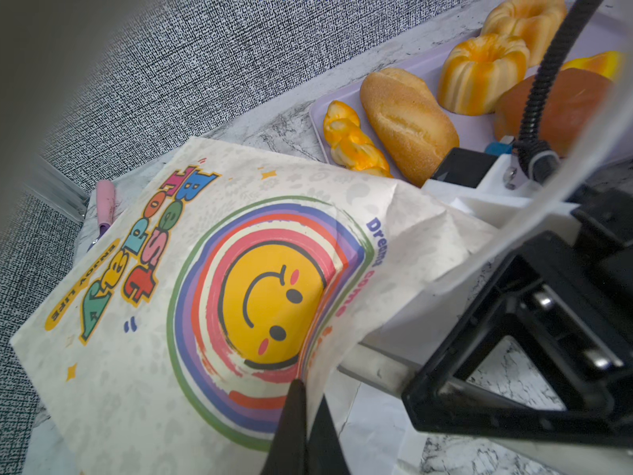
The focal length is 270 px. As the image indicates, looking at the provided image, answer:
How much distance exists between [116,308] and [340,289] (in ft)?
0.441

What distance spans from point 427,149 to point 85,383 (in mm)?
316

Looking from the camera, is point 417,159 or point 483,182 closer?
point 483,182

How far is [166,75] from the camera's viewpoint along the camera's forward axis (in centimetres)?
44.0

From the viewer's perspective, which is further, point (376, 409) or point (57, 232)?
point (57, 232)

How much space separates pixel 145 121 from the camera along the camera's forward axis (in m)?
0.471

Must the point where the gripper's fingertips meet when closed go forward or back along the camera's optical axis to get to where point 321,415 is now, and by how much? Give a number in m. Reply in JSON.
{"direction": "back", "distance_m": 0.019}

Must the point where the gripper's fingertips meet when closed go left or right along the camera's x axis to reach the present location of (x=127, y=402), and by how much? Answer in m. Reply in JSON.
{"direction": "left", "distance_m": 0.088}

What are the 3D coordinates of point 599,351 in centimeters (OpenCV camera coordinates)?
(8.7, 3.3, 8.6)

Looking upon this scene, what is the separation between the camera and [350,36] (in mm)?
494

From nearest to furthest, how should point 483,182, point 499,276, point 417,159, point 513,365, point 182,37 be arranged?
point 499,276
point 483,182
point 513,365
point 417,159
point 182,37

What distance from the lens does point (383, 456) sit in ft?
0.619

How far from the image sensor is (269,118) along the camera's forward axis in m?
0.451

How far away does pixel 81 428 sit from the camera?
12.6 cm

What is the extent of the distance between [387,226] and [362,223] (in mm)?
11

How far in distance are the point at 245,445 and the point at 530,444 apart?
10.5cm

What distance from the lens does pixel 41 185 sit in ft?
1.484

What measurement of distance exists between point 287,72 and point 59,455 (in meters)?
0.578

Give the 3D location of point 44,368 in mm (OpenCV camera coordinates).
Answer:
(-162, 73, 148)

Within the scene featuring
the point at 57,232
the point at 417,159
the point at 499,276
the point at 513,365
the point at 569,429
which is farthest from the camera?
the point at 57,232

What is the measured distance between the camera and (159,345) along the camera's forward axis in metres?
0.133

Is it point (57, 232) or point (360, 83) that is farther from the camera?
point (57, 232)

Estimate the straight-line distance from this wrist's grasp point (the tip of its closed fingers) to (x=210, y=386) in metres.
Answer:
0.052

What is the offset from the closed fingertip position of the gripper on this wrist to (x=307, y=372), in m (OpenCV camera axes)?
(0.002, -0.008, 0.001)

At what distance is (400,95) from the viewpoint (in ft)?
1.010

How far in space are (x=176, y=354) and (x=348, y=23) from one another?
55.4 cm

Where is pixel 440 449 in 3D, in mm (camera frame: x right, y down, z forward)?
(85, 137, 184)
